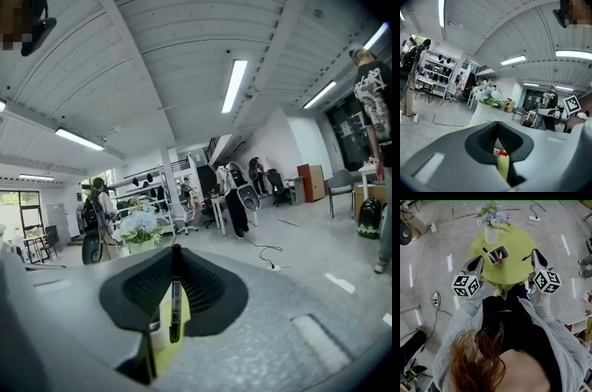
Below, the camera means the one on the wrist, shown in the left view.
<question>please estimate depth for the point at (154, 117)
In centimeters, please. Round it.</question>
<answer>216 cm.</answer>
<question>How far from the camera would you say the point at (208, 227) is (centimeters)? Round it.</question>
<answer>301 cm.</answer>
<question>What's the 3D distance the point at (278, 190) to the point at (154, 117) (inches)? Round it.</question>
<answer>149 in.</answer>
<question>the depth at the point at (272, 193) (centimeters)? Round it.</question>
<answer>336 cm.</answer>
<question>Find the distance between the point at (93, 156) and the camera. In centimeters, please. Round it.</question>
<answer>256 cm.</answer>
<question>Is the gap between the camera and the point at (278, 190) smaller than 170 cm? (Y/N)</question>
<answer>N.</answer>
